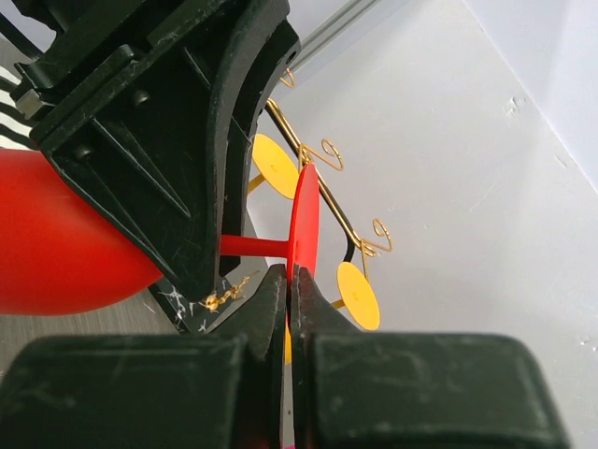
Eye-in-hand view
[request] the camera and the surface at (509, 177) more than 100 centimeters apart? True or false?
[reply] False.
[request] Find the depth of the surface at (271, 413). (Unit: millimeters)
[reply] 62 millimeters.
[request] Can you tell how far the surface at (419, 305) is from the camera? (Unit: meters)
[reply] 0.666 meters.
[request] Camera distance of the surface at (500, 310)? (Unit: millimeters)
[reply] 600 millimeters.
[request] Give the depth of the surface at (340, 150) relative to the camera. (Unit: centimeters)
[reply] 77.9 centimeters.
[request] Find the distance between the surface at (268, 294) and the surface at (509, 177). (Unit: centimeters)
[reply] 63.8 centimeters.
